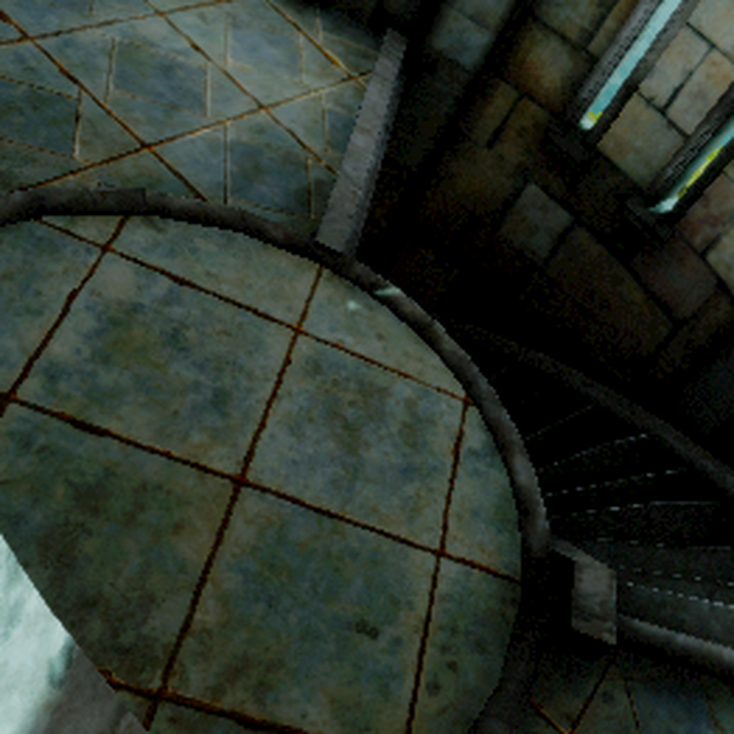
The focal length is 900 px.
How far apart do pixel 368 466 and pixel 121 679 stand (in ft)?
4.93

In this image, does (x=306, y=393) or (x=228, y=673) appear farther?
(x=306, y=393)

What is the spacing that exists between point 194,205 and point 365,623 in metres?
2.50

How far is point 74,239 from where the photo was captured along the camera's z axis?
189 inches

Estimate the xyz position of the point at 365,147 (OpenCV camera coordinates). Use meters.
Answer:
(0.03, -1.47, 6.07)

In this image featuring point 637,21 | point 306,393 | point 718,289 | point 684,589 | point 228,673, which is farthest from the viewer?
point 718,289

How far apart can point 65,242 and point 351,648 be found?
2.43 metres

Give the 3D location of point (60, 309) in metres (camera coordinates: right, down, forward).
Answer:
(-1.37, -0.27, 4.53)

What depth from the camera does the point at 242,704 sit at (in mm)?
3711

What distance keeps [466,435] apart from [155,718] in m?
2.13

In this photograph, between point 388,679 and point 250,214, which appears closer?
point 388,679

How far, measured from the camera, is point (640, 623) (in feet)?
14.8

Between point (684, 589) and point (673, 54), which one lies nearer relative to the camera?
point (684, 589)

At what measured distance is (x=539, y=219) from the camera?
7.67m

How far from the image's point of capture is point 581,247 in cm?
755

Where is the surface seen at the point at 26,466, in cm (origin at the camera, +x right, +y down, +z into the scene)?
(-133, 40, 401)

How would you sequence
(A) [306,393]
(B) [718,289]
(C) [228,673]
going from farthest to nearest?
1. (B) [718,289]
2. (A) [306,393]
3. (C) [228,673]

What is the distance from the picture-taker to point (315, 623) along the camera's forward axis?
4.01m

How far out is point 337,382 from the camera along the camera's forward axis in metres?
4.87

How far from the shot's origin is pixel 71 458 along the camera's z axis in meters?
4.10

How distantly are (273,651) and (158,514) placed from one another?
76cm

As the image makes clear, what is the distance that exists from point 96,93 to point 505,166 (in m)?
3.40

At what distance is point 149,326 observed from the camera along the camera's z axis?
15.3 ft
